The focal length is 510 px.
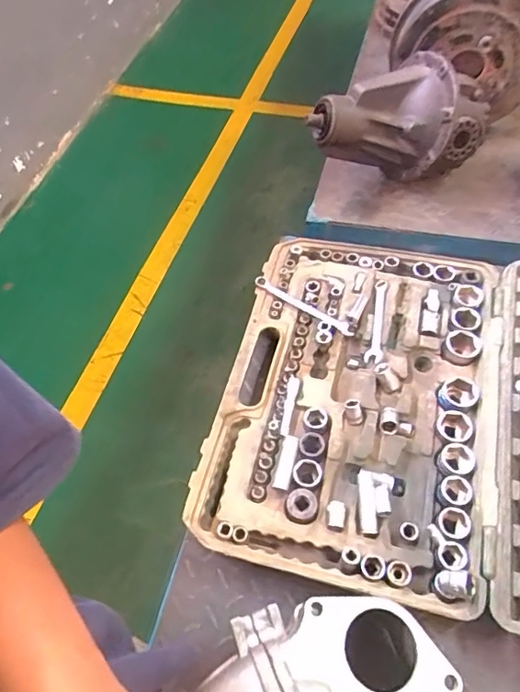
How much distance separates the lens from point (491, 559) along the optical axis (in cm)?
53.0

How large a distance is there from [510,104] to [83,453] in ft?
4.312

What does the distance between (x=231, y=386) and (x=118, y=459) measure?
89.4 centimetres

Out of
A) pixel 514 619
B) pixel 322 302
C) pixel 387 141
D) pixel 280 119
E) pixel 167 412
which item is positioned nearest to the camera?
pixel 514 619

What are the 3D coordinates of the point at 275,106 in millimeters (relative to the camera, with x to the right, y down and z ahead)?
(65, -1025, 2181)

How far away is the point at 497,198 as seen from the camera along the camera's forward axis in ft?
2.931

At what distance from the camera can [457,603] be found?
0.514 meters

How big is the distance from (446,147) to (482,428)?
1.517ft

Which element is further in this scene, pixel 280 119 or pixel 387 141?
pixel 280 119

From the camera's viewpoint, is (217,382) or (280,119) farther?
(280,119)

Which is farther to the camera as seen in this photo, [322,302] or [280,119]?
[280,119]

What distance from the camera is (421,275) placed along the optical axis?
2.428ft

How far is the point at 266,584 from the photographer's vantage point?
1.848ft

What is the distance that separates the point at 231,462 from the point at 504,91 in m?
0.800

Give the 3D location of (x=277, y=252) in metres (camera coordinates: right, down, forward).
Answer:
(0.027, -0.143, 0.780)

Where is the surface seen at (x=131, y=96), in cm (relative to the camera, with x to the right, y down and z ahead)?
(-57.0, -110.9, 226.2)

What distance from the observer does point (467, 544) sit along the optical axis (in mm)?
548

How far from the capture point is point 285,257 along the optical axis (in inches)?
30.19

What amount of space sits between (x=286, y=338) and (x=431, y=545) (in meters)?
0.310

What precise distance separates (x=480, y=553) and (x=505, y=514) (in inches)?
2.04

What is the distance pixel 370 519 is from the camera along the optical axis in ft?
1.832

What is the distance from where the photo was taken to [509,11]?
822mm

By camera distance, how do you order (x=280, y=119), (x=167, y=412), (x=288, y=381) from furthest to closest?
(x=280, y=119), (x=167, y=412), (x=288, y=381)
